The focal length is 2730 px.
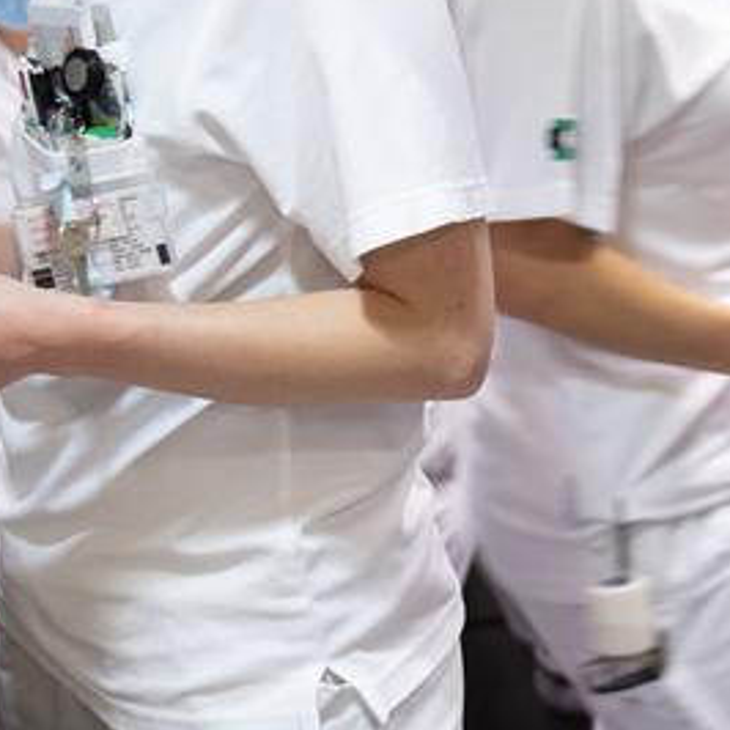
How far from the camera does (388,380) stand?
1.55 m

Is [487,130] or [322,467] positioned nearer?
[322,467]

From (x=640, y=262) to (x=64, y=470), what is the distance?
668 mm

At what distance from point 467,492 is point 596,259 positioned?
290 millimetres

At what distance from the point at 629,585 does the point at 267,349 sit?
0.69m

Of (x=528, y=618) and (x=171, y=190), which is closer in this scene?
(x=171, y=190)

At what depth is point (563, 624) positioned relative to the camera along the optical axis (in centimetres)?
221

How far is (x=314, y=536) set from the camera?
160 cm

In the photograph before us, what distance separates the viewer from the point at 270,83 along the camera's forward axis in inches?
60.1

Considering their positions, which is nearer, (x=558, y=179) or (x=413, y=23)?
(x=413, y=23)

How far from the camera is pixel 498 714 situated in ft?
12.1

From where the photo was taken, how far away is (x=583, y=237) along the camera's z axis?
2.10 m

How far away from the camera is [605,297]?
2.10 m

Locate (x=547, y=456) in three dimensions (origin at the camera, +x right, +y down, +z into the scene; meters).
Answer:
(0.15, 0.07, 2.20)

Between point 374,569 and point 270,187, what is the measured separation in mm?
242

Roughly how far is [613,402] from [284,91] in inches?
28.1

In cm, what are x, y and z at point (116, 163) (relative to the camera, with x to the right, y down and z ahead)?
(-14, -11, 153)

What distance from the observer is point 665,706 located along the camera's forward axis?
2145 mm

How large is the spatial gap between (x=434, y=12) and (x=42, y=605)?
17.2 inches

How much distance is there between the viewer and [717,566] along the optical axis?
2161 mm

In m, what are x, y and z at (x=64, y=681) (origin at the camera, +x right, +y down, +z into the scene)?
(-0.18, 0.19, 1.69)
